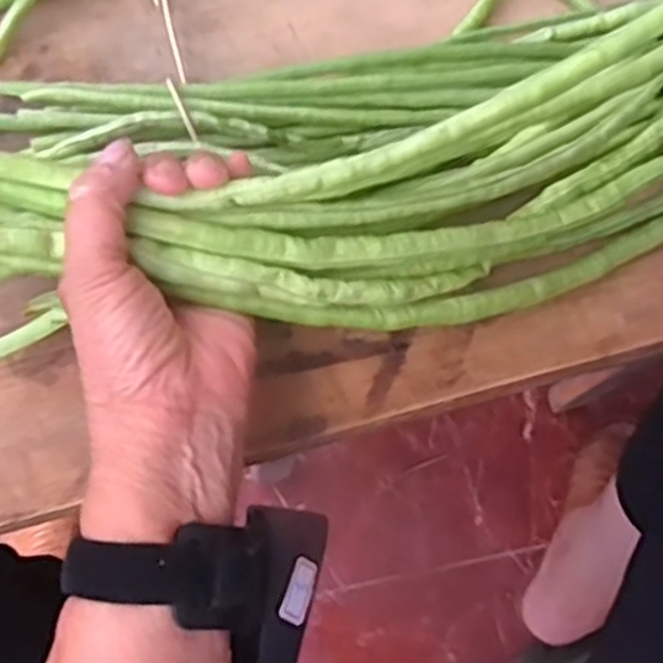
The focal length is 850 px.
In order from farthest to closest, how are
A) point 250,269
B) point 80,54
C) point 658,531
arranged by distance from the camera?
point 658,531, point 80,54, point 250,269

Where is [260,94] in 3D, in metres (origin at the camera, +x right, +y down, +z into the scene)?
(-0.035, -0.116, 0.408)

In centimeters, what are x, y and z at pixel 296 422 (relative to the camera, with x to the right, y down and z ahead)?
(-1.7, 4.0, 38.9)

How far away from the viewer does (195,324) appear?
33.4 centimetres

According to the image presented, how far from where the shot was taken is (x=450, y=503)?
2.838ft

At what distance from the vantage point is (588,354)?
1.363 feet

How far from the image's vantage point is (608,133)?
394 mm

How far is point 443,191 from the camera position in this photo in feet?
1.182

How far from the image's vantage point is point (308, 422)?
39.0cm

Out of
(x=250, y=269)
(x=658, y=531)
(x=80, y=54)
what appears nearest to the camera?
(x=250, y=269)

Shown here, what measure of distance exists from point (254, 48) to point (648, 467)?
15.81 inches

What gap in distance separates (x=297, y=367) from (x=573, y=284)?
5.32 inches

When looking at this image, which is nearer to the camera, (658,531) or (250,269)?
(250,269)

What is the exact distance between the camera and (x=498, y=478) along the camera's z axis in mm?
877

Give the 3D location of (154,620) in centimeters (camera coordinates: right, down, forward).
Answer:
(-6.2, 9.9, 29.8)

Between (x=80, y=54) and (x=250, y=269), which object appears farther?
(x=80, y=54)

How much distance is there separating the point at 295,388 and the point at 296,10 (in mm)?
220

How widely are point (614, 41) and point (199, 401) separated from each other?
200 mm

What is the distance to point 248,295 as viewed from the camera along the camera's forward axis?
0.343m

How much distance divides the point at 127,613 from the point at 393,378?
0.163 m

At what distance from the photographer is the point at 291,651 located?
0.349m

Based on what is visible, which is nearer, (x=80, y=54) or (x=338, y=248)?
(x=338, y=248)

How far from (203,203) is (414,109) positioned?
0.141 metres
